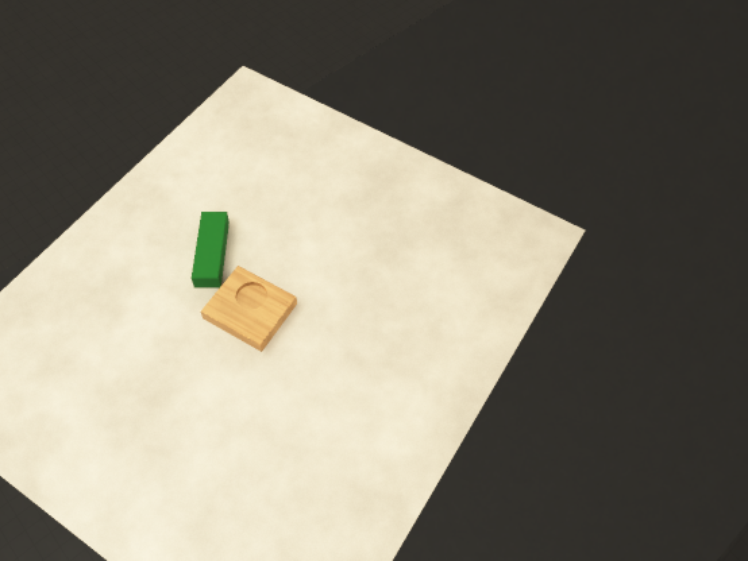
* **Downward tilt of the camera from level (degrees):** 58
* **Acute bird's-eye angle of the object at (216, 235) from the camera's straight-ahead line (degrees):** 4
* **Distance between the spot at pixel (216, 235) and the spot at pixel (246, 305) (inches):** 3
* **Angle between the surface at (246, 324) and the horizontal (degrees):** 0
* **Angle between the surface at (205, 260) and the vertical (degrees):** 90
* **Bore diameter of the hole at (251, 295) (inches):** 1
